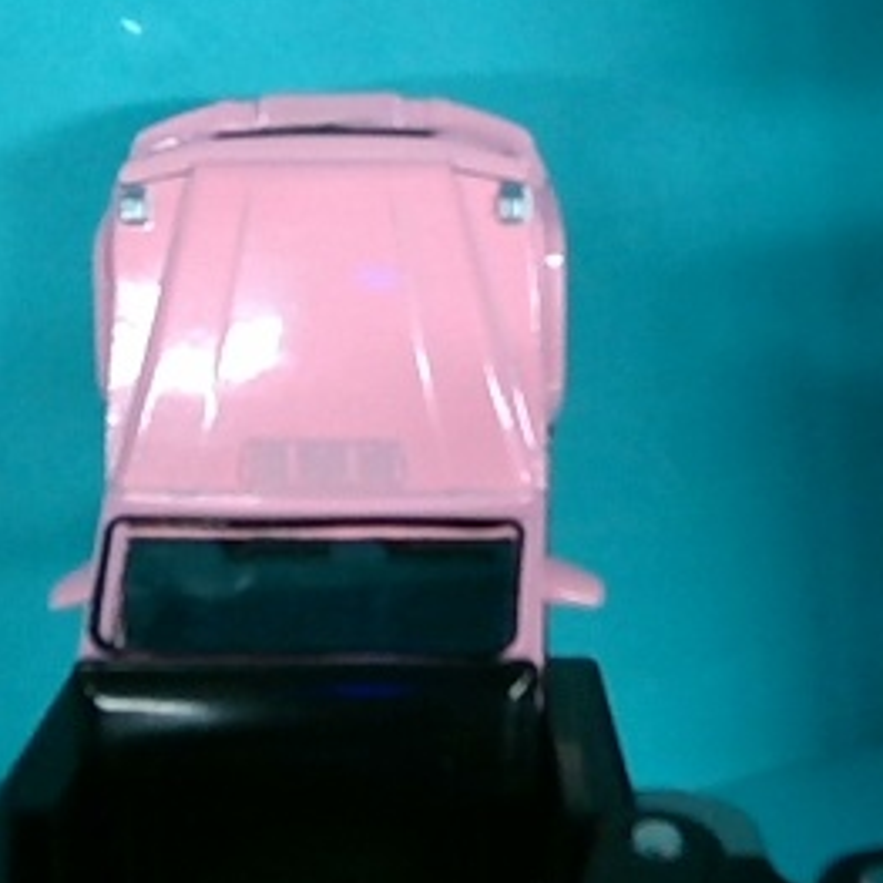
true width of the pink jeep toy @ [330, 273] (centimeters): 5
